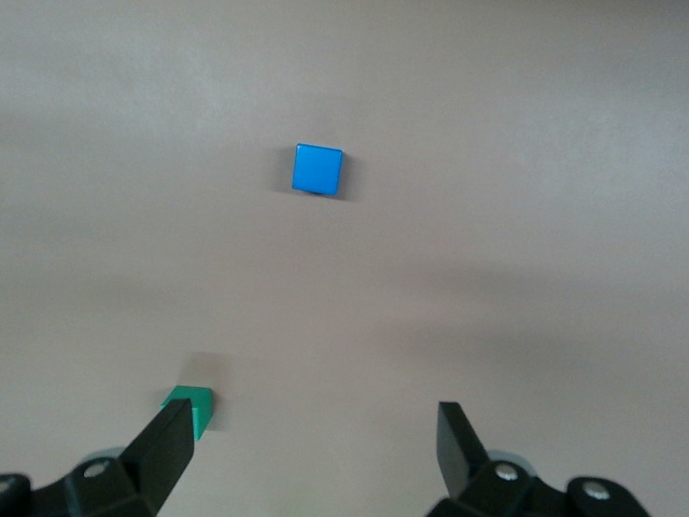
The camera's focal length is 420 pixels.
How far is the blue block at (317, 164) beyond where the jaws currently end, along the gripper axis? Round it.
Approx. 31cm

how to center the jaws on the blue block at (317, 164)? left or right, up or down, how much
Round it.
Left: 2cm; up: 13cm

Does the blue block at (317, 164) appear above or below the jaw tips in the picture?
Above

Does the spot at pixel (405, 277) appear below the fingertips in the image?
No

